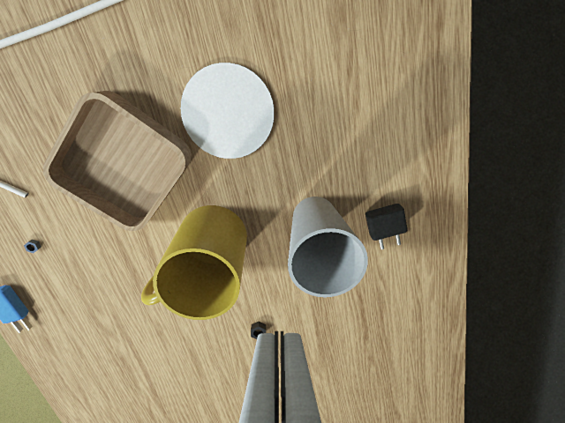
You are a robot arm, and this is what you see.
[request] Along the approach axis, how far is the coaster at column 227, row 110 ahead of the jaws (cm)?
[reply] Roughly 24.0 centimetres
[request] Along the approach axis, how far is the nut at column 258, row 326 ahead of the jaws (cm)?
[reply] Roughly 23.5 centimetres
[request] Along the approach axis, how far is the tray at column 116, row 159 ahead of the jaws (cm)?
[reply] Roughly 23.9 centimetres
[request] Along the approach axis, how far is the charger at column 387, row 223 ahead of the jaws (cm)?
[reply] Roughly 22.7 centimetres
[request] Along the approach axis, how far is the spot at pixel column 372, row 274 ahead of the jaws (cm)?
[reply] Roughly 24.7 centimetres
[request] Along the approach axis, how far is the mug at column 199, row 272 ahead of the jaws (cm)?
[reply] Roughly 21.7 centimetres
